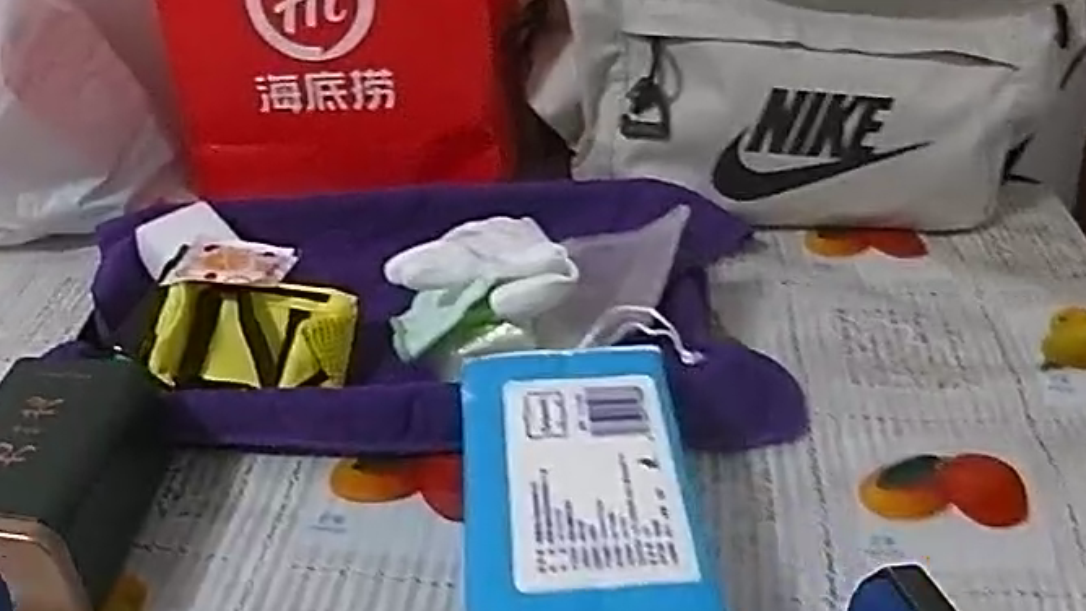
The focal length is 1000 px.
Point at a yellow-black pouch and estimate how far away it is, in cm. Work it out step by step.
Position in the image: (249, 333)
Edge pixels: (146, 326), (353, 347)
Size in pixels = √((353 − 146)² + (347 − 326)²) = 208 px
Physical size ≈ 11.1 cm
Depth = focal length × physical size ÷ size in pixels = 1000 × 11.1 ÷ 208 = 53.4 cm
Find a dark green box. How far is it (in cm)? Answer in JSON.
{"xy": [46, 480], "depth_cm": 39.1}
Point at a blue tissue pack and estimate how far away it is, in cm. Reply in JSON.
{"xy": [590, 512], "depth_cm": 35.7}
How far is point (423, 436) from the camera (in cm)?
46.9
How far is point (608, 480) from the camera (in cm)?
37.1
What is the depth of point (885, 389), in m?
0.484
